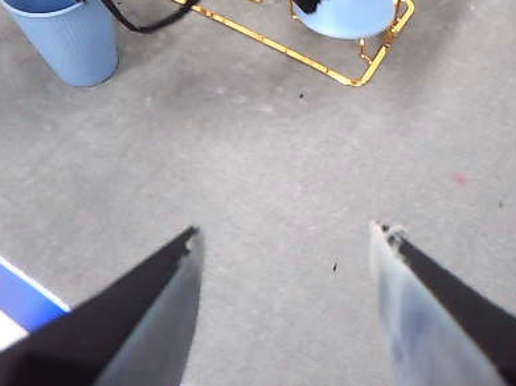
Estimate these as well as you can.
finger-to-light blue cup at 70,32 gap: 405 millimetres
